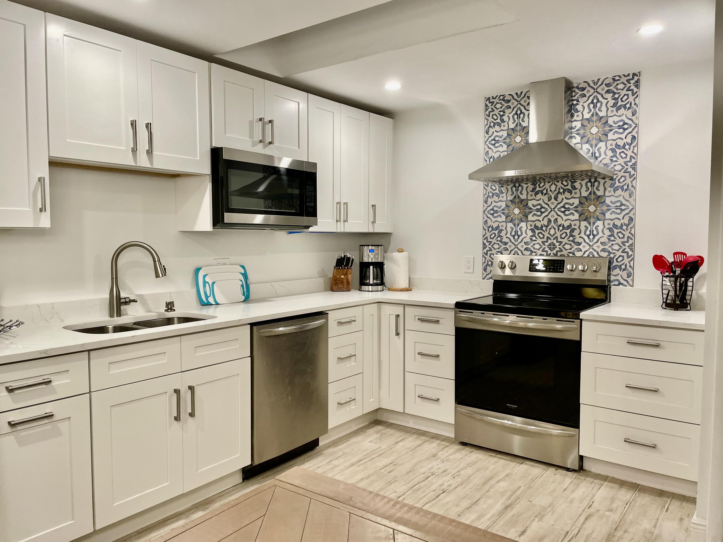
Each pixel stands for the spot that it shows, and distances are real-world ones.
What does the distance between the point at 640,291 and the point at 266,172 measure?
239 cm

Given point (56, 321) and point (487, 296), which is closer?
point (56, 321)

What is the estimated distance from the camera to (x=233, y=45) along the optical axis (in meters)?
2.79

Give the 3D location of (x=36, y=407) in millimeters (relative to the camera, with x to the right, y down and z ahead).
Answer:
(-1190, 501, 1908)

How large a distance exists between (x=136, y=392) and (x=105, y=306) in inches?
27.3

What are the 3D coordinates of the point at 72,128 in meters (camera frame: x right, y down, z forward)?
(-1.27, -0.62, 2.28)

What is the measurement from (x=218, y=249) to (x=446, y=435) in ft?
6.34

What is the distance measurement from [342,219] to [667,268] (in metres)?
2.09

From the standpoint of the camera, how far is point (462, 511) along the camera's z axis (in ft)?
8.16

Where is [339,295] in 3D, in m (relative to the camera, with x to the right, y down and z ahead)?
(-0.16, 0.18, 3.71)

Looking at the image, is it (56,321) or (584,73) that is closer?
(56,321)

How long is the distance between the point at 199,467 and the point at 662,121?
10.5ft

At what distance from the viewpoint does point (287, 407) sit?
9.57ft

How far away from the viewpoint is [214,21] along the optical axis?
8.10 ft

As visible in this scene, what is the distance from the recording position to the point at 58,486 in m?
1.97

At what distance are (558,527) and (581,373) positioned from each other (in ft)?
2.78

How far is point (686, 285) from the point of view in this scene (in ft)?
9.55

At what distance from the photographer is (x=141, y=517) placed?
2.31m

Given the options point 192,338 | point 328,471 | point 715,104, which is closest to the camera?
point 715,104

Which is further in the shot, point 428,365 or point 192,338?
point 428,365

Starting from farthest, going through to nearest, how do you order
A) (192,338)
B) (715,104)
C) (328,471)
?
(328,471)
(192,338)
(715,104)

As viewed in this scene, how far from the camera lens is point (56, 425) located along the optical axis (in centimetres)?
196

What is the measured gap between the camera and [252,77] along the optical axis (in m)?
3.04
